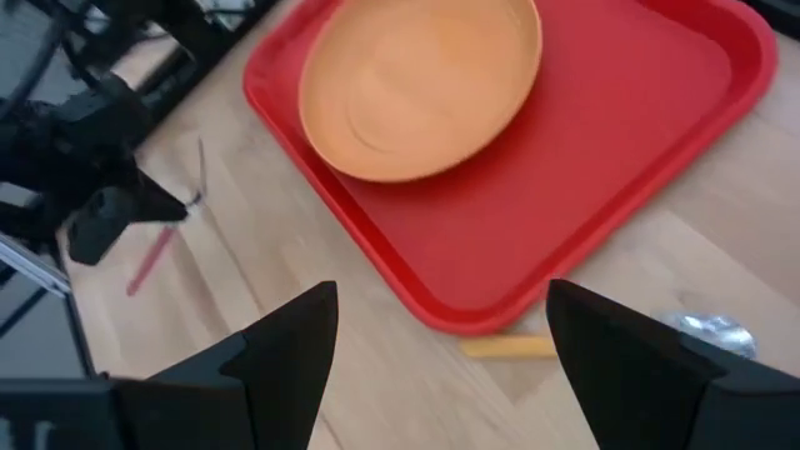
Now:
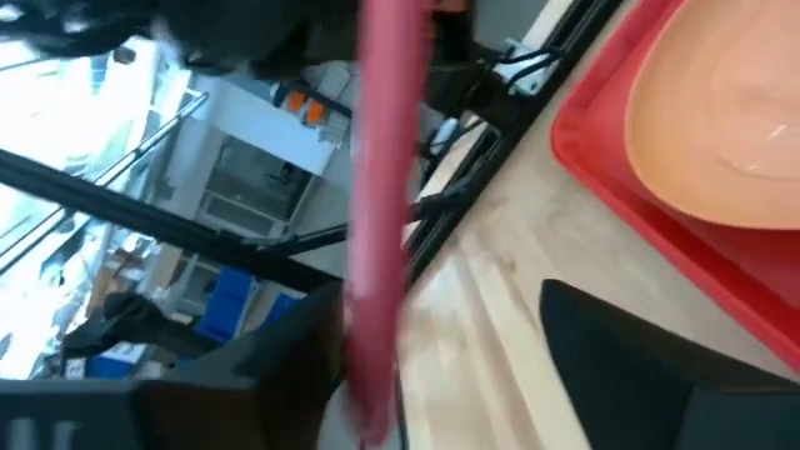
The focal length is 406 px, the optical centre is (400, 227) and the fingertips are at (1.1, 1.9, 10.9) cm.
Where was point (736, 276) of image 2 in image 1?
[363, 219]
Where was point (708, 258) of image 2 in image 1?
[346, 201]
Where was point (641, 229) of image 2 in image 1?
[304, 170]
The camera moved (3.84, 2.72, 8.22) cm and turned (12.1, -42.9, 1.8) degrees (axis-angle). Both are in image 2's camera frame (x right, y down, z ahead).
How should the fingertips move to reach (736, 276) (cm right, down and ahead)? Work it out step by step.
Match in image 1: (363, 219)
Lens distortion: small, but the point shifts too little to triangulate reliably
Depth: about 23.8 cm
Right of the camera: about 20.1 cm
Down from the camera: about 2.9 cm
From the fingertips = (right, down, depth) - fingertips = (20.1, 2.9, 23.8) - (1.1, 1.9, 10.9) = (19.0, 1.0, 12.9) cm
Would closing now pinch that exact spot? no
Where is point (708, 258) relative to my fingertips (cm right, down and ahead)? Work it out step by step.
Match in image 1: (346, 201)
Lens distortion: small, but the point shifts too little to triangulate reliably
Depth: about 25.4 cm
Right of the camera: about 19.6 cm
Down from the camera: about 1.9 cm
From the fingertips = (right, down, depth) - fingertips = (19.6, 1.9, 25.4) - (1.1, 1.9, 10.9) = (18.5, 0.0, 14.5) cm
Would closing now pinch that exact spot? no
